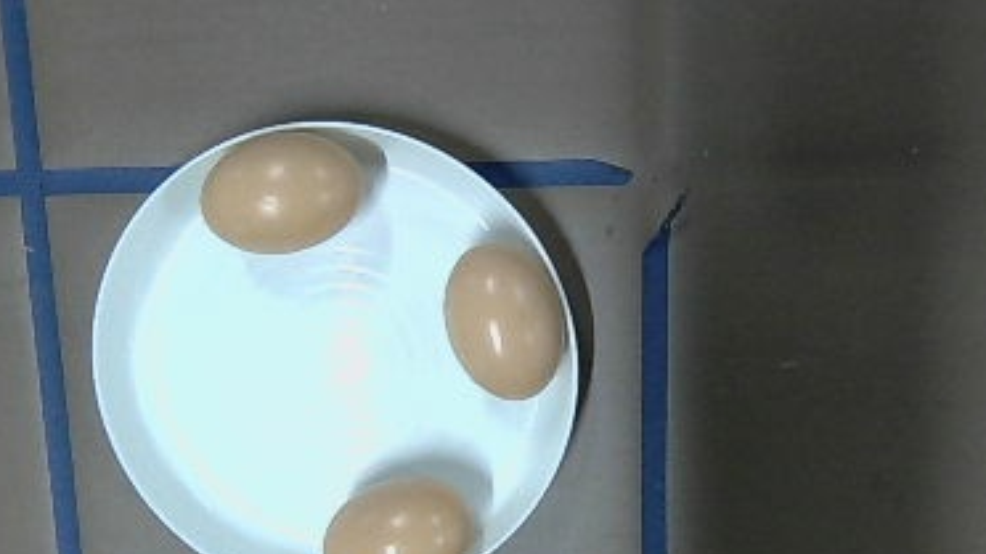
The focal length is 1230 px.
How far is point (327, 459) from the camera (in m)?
0.480
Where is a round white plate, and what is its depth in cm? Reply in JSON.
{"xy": [269, 388], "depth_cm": 47.5}
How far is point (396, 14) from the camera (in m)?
0.447
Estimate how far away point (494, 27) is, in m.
0.446
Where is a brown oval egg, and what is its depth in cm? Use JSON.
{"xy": [279, 192], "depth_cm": 42.7}
